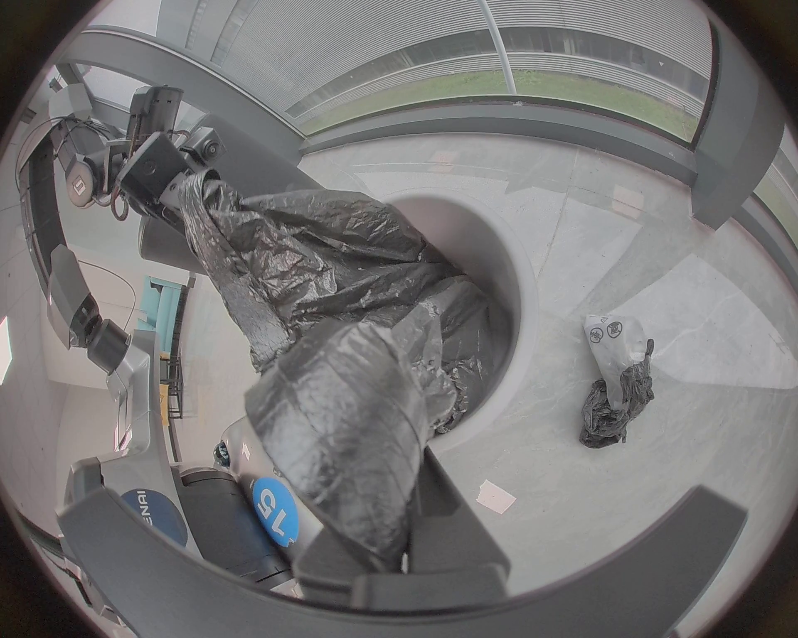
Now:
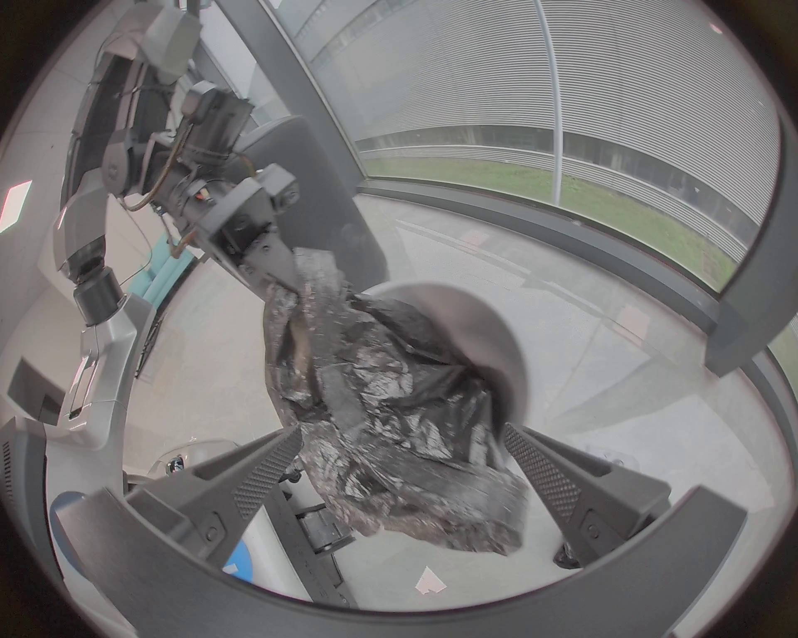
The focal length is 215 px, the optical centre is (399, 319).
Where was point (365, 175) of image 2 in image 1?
[302, 135]
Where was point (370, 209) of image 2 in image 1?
[318, 165]
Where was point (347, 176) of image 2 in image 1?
[281, 144]
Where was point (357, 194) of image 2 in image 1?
[301, 157]
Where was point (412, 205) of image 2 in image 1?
[355, 145]
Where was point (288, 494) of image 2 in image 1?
hidden
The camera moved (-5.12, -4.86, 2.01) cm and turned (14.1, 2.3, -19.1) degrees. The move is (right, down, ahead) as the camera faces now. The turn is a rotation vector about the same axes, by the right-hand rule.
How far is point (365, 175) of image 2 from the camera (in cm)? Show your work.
Same point in image 1: (302, 135)
Lens distortion: too large to triangulate
Estimated depth ≈ 99.6 cm
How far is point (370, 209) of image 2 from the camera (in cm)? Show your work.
Same point in image 1: (318, 165)
Lens distortion: too large to triangulate
Estimated depth ≈ 89.2 cm
